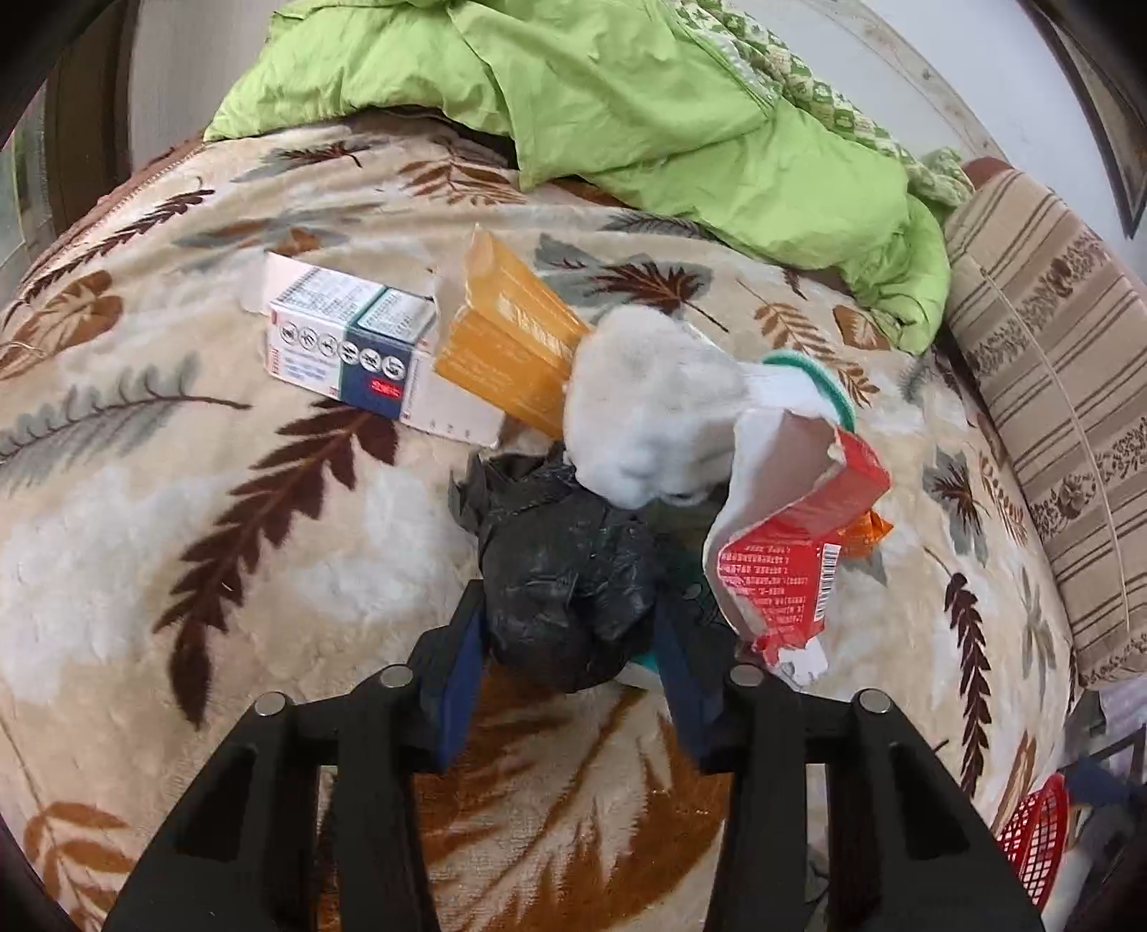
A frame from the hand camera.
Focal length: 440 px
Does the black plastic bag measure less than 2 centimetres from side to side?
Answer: Nope.
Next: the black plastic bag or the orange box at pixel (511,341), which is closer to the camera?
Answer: The black plastic bag is closest.
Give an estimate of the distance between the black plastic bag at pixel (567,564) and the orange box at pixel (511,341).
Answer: 6.7 centimetres
